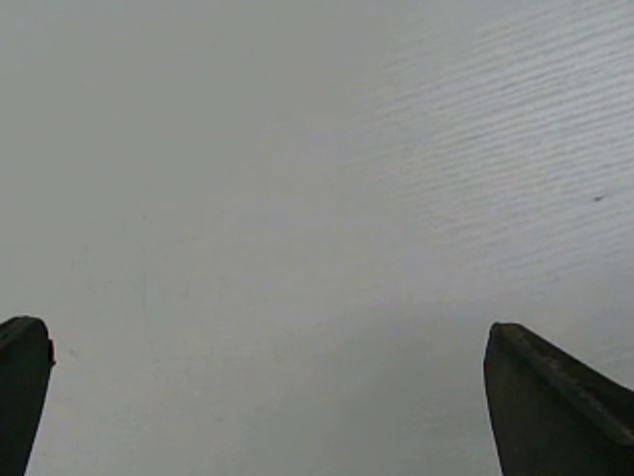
Input: Is the spot at pixel (534, 53) located more distant from the camera compared to the spot at pixel (105, 354)?
Options: Yes | No
Output: No
Input: The spot at pixel (109, 113) to the spot at pixel (534, 53), how far?
Options: 20.4 centimeters | 38.0 centimeters | 132.6 centimeters | 71.0 centimeters
Output: 20.4 centimeters
Input: Work out how far the spot at pixel (275, 189) is from the camera's viewpoint.
Options: 20.5 centimeters | 35.3 centimeters
Output: 35.3 centimeters
Input: Estimate, in the real 3D scene, the distance from the spot at pixel (340, 264) to the spot at pixel (370, 55).
Options: 9.1 centimeters | 1.9 centimeters | 19.7 centimeters | 4.2 centimeters
Output: 9.1 centimeters
